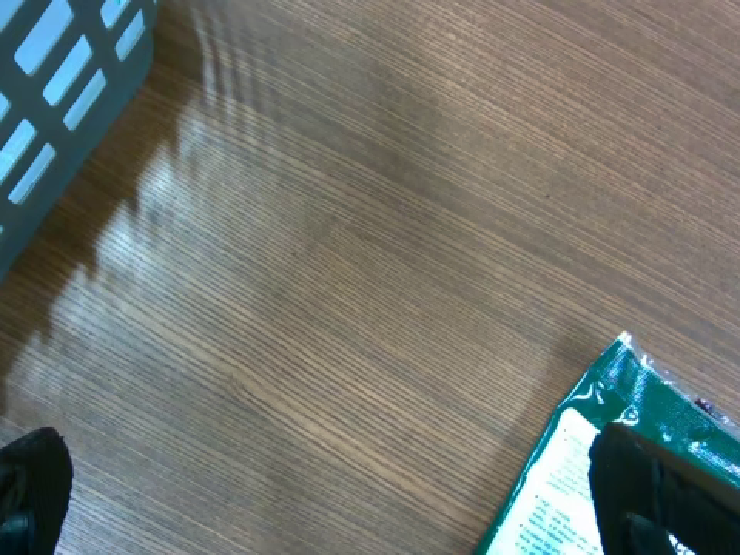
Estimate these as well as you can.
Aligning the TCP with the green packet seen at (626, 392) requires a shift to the right.
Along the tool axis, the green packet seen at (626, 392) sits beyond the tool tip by 128 mm.
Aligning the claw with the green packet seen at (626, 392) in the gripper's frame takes 148 mm to the right and 88 mm down.
